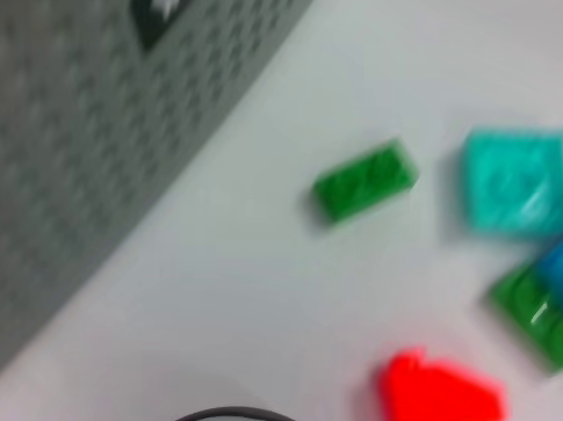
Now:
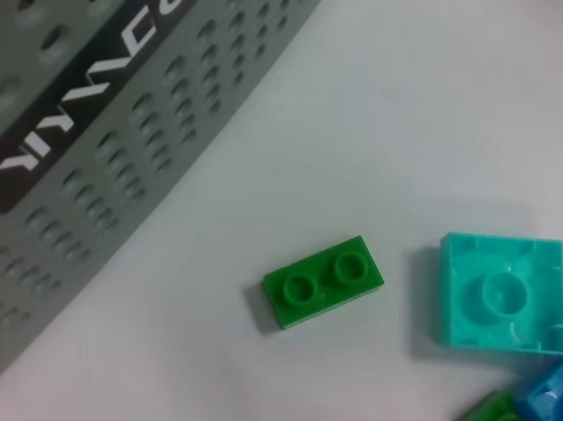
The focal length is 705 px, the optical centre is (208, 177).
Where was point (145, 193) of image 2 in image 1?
[219, 95]
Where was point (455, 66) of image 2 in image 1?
[462, 9]
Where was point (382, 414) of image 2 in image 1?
[423, 288]
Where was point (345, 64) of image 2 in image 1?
[370, 10]
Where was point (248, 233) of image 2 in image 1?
[298, 147]
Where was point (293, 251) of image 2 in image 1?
[336, 160]
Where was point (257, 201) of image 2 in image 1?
[303, 121]
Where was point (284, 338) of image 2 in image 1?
[337, 233]
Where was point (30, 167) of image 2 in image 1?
[167, 11]
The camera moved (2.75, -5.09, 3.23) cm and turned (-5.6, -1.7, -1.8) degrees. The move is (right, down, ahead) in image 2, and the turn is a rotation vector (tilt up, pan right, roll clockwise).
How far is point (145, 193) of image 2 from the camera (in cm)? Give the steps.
Match in image 1: (219, 95)
Lens distortion: small
With the camera's turn undone = (219, 95) rotated by (5.6, 1.7, 1.8) degrees = (244, 25)
Parallax in y = 25 - 193 = -168 px
Pixels from centre = 25 - 177 = -152 px
Depth = (focal length * move down - pixels from centre * move ahead) / parallax = (705 * (-5.09) - (-152) * 3.23) / (-168) = (-3588.45 - (-490.96)) / (-168) = -3097.49 / (-168) = 18.4 cm
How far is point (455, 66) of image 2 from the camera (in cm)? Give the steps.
Match in image 1: (462, 9)
Lens distortion: small
With the camera's turn undone = (462, 9) rotated by (5.6, 1.7, 1.8) degrees = (500, -59)
Parallax in y = -59 - 66 = -125 px
Pixels from centre = -59 - 177 = -236 px
Depth = (focal length * move down - pixels from centre * move ahead) / parallax = (705 * (-5.09) - (-236) * 3.23) / (-125) = (-3588.45 - (-762.28)) / (-125) = -2826.17 / (-125) = 22.6 cm
